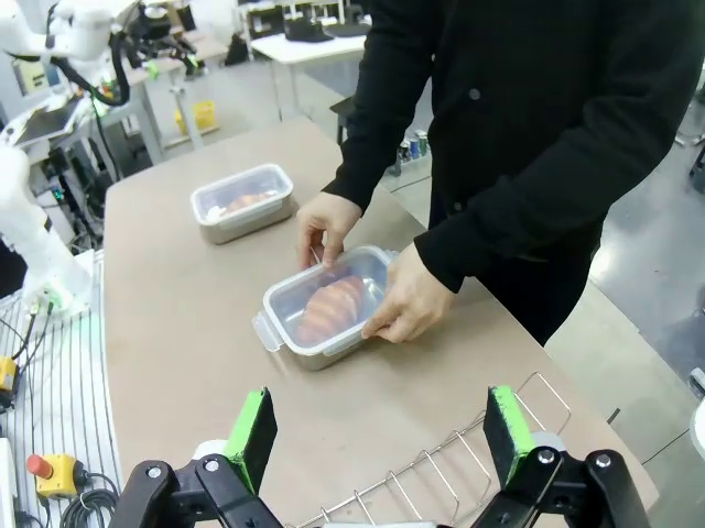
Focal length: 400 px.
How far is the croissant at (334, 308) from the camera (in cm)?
56.8
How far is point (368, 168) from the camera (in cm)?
56.0
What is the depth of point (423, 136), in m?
2.501
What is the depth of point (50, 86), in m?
2.031
